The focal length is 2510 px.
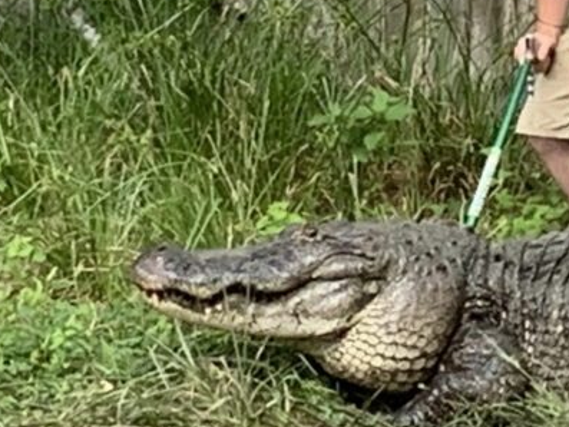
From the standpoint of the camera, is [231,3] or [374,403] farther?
[231,3]

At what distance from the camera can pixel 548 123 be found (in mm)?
6417

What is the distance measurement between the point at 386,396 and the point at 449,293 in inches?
11.1

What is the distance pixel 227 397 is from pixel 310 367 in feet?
1.16

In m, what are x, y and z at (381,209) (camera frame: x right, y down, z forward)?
(0.27, -0.01, 7.05)

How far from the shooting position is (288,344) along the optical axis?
17.8 ft

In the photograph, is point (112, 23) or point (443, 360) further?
point (112, 23)

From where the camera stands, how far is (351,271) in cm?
528

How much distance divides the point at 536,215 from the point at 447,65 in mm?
1032

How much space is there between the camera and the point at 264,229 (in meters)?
6.55

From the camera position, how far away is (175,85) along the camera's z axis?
715cm

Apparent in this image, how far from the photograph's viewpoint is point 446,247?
535cm

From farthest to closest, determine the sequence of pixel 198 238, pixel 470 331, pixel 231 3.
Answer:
pixel 231 3, pixel 198 238, pixel 470 331

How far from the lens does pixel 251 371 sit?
534 centimetres

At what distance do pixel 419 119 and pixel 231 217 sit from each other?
0.94 m

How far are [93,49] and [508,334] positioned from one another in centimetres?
253

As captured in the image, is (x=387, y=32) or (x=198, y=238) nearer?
(x=198, y=238)

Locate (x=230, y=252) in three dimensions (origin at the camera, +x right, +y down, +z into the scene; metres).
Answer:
(-0.12, 0.08, 5.39)

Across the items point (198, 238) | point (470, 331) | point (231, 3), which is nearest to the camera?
point (470, 331)

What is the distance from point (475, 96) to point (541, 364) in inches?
93.6

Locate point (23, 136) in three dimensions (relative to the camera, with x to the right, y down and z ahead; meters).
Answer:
(-0.74, -0.22, 7.16)

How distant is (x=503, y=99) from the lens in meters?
7.54

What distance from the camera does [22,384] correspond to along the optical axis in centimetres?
531
